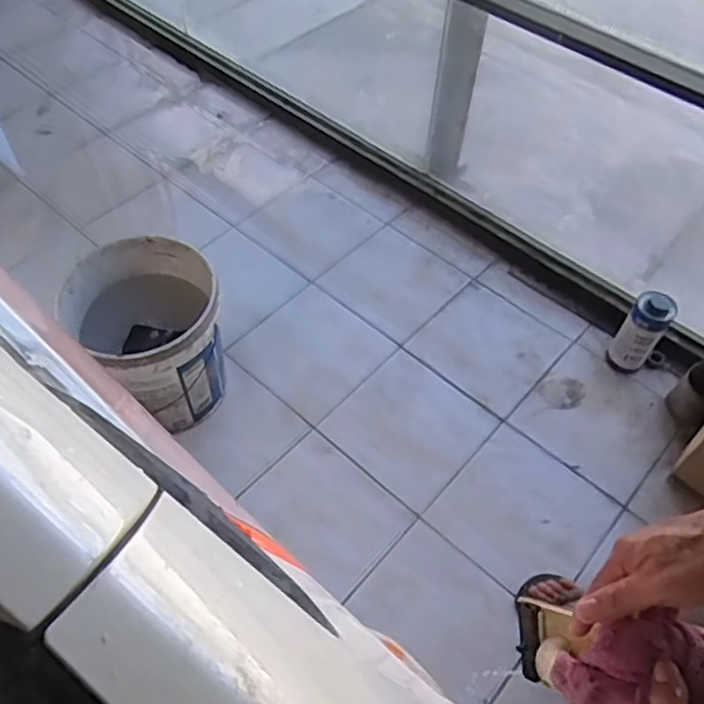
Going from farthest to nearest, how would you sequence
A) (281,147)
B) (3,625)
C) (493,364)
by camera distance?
1. (281,147)
2. (493,364)
3. (3,625)

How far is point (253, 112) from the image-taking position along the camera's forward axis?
2.171 meters

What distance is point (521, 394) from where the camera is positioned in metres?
1.493

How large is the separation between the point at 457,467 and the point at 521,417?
0.196 meters

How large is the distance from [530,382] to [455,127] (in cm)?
73.1

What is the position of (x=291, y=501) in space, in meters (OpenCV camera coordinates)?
(-0.130, 0.319, 1.374)

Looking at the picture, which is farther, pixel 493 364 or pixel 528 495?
pixel 493 364

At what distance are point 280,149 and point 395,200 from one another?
0.469 meters

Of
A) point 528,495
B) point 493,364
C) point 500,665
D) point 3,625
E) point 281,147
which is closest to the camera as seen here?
point 3,625

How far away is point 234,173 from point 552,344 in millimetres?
1234

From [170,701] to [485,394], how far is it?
136.7 cm

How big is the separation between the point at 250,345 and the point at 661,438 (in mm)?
962

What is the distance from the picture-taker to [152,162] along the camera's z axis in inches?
85.38

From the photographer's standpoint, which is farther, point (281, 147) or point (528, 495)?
point (281, 147)

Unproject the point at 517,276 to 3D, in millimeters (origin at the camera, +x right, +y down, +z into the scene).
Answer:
(441, -201, 1706)

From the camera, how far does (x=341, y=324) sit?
163.9 centimetres

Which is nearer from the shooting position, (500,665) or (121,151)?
(500,665)

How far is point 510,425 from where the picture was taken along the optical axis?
143.7 cm

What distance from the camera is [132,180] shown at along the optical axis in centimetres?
219.5

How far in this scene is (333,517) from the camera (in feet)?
4.455

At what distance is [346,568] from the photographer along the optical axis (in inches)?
51.68

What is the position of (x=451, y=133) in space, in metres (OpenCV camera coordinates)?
(0.273, -0.600, 1.760)

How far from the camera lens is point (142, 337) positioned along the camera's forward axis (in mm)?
1298
